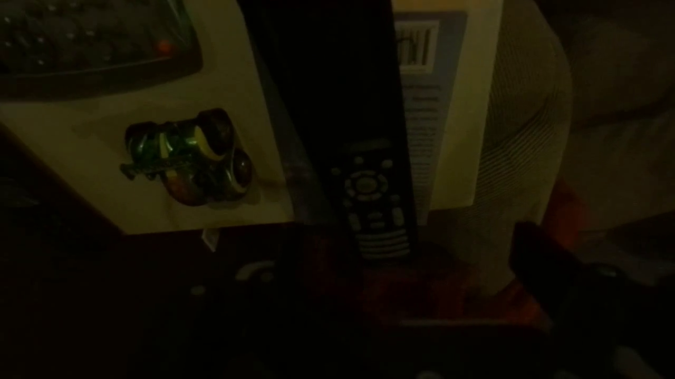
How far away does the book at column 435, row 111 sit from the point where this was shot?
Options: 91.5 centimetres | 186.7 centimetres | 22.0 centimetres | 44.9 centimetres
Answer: 22.0 centimetres
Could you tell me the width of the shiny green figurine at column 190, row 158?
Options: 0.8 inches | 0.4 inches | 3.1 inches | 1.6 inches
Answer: 3.1 inches
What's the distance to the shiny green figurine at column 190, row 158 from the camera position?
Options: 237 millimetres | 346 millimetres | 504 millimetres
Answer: 237 millimetres
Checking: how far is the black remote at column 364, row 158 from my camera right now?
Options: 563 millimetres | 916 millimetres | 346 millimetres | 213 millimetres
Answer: 213 millimetres
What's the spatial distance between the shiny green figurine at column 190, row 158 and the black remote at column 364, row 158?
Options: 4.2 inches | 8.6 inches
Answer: 4.2 inches
